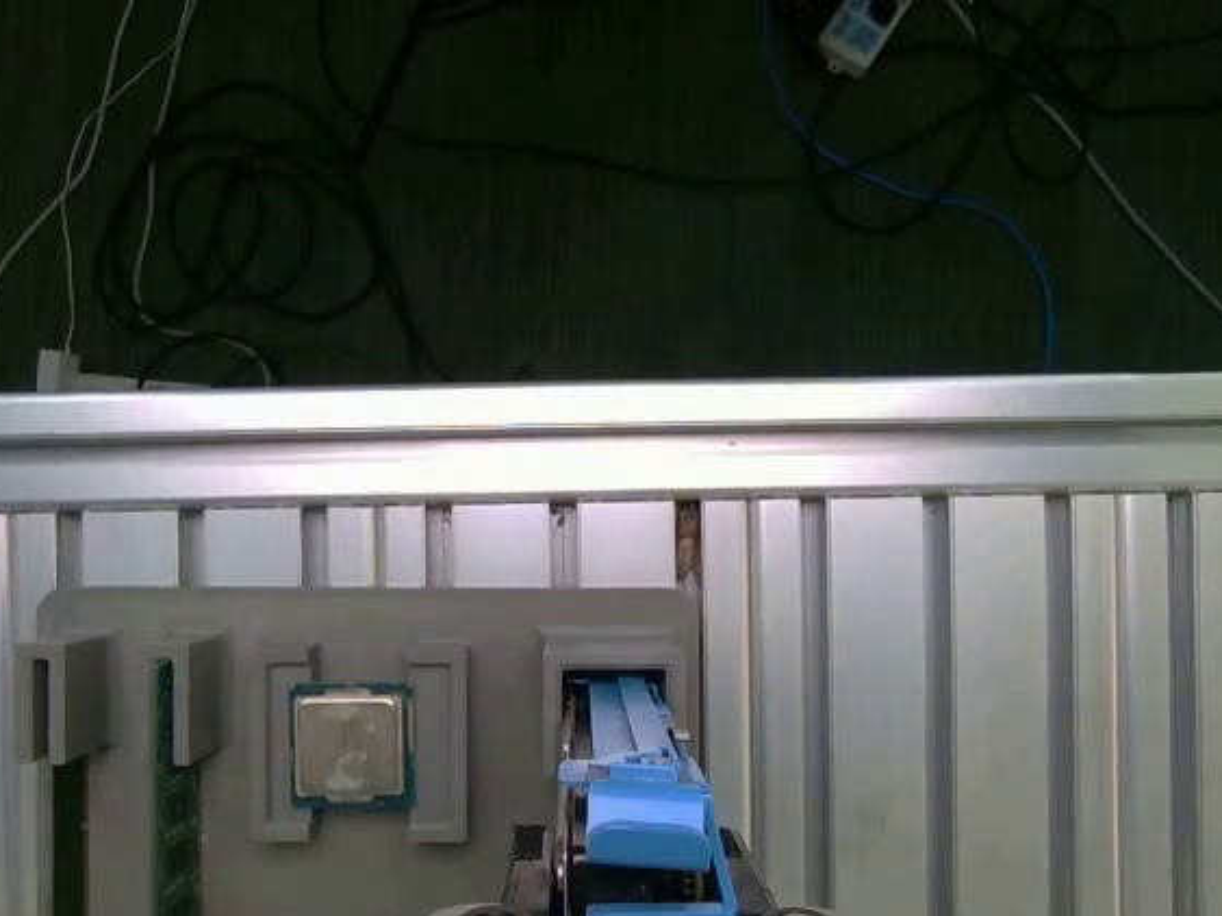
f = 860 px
* **the processor chip width (millimetres):** 35
